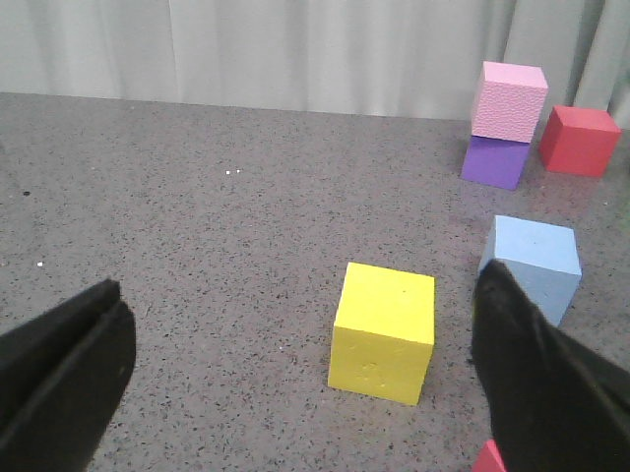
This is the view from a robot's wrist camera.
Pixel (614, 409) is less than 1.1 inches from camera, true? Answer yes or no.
No

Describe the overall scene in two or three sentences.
Several coloured blocks sit on a dark, speckled grey surface, with a pale wall or panel behind it. Two of the blocks are stacked towards the back right, while others stand separately. Dark, blurry gripper fingers reach in from the lower left and right.

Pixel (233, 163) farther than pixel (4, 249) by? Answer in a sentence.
Depth-wise, pixel (233, 163) exceeds pixel (4, 249) by 5.5 inches.

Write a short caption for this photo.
Coloured blocks on a speckled grey surface

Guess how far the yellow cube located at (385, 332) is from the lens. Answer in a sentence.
The yellow cube located at (385, 332) sits 11.3 inches from the camera.

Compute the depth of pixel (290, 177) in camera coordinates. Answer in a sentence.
In camera coordinates, pixel (290, 177) has a depth of 21.5 inches.

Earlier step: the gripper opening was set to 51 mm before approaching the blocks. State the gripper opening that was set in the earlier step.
51 mm

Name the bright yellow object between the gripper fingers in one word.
Block

